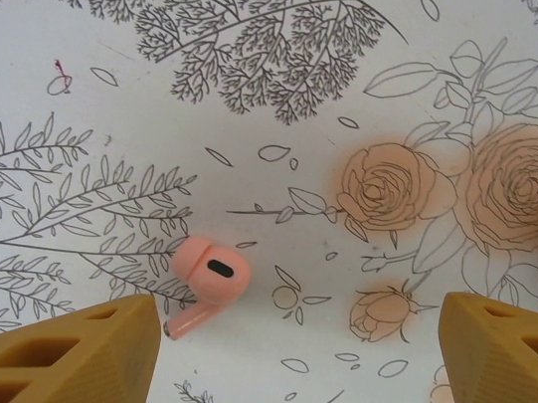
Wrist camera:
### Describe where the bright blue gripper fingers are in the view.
The gripper fingers are not blue but orange-yellow, and they are at the lower left and lower right edges.

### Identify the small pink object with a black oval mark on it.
It is a wireless earbud.

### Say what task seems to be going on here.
The gripper seems to be moving in to pick up an earbud from a floral-patterned surface.

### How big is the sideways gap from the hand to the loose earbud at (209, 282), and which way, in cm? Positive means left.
2.4

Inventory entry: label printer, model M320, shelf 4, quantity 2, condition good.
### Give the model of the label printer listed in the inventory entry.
The label printer's model is M320.

